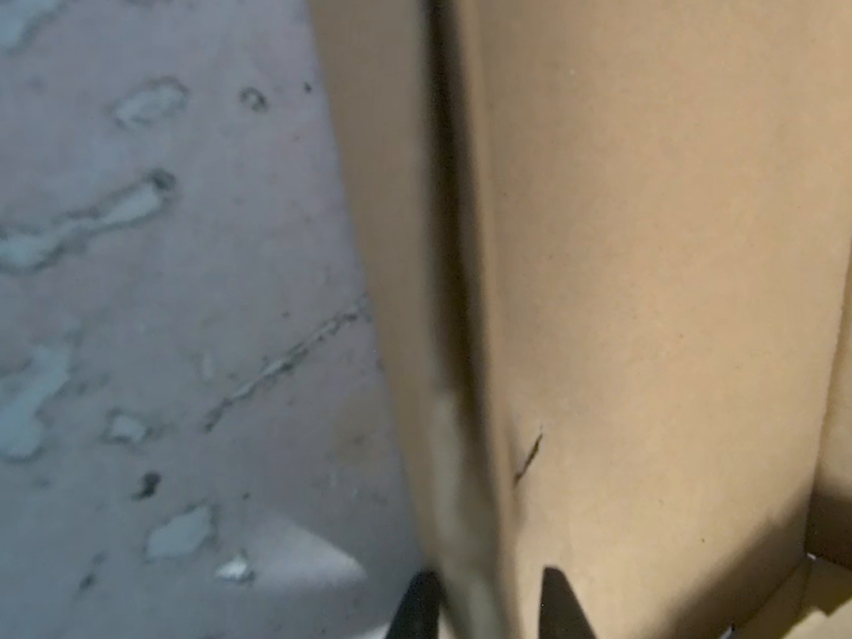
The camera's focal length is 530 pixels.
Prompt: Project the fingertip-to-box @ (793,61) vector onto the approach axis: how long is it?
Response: Depth-wise, along the approach, the box lies in front of the fingers by 2.6 in.

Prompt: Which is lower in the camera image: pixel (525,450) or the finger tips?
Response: The finger tips are lower in the camera image.

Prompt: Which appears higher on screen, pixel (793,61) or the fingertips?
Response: In the frame, pixel (793,61) appears higher than the fingertips.

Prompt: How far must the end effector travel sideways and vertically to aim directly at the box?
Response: To face the box head-on, the hand should translate 2.8 in right and 3.0 in up.

